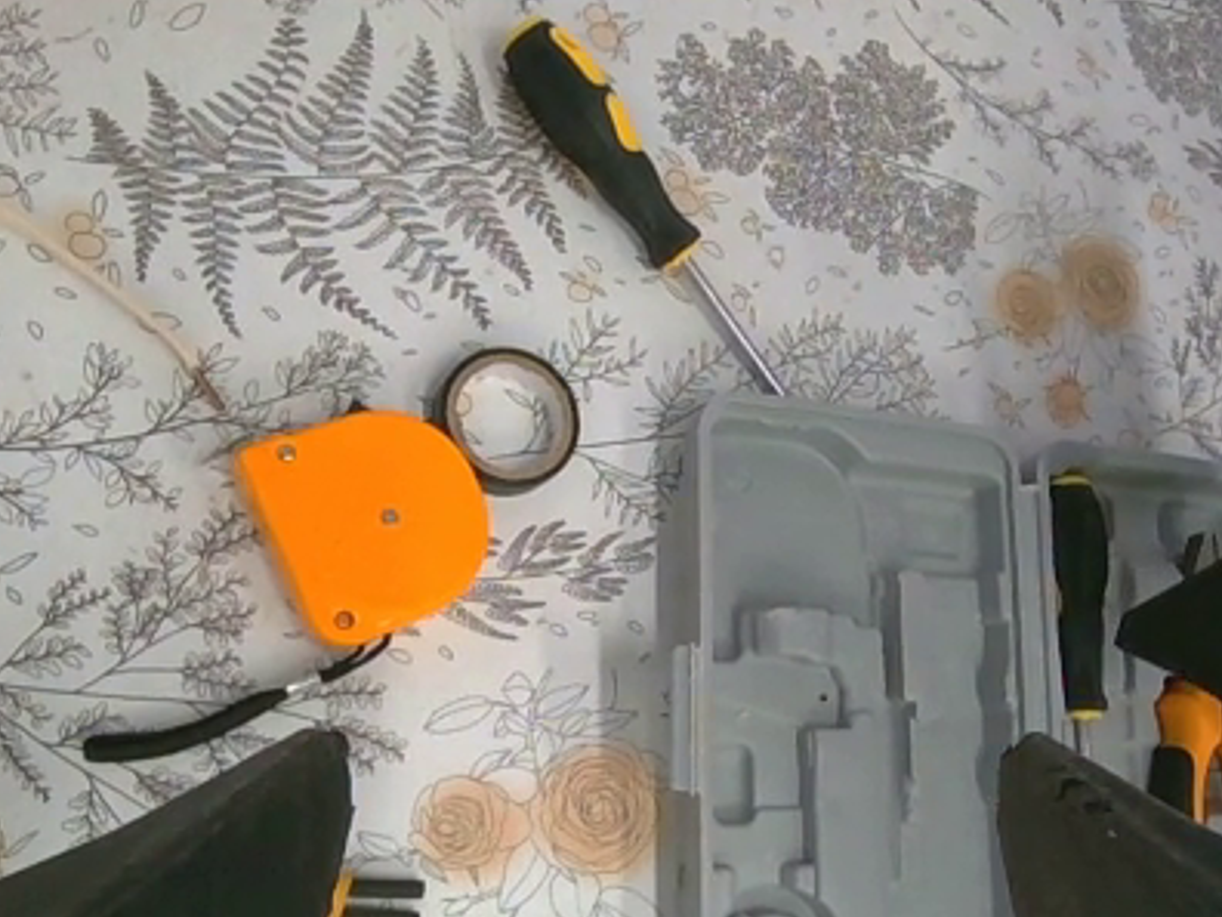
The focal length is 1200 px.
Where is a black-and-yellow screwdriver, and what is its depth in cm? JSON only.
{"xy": [563, 87], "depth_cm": 35.8}
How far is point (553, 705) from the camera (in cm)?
35.4
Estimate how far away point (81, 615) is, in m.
0.305
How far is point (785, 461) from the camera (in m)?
0.392
